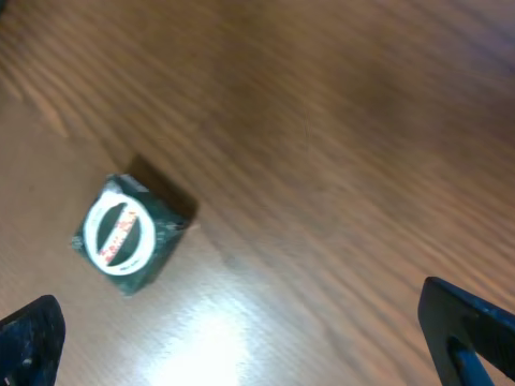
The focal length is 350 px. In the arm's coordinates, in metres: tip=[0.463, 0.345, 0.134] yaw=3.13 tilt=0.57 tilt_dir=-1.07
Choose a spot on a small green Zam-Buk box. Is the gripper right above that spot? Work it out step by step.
Small green Zam-Buk box: pixel (131, 229)
Spot straight below the gripper: (295, 257)
Error right in the image ≈ -0.106 m
Error up in the image ≈ 0.017 m
Image right, in the arm's axes = (cos(yaw), sin(yaw)) = (cos(3.13), sin(3.13)) = (-1.000, 0.012)
Image up, in the arm's axes = (-sin(yaw), cos(yaw)) = (-0.012, -1.000)
Move = error right × image right + error up × image up = -0.106 × (-1.000, 0.012) + 0.017 × (-0.012, -1.000) = (0.106, -0.018) m
New position = tip + move = (0.463, 0.345) + (0.106, -0.018) = (0.569, 0.327) m
Distance to move = √(0.106² + (-0.018)²) = 0.108 m
Lined up (within 0.02 m)? 0.108 ≥ 0.02, so no
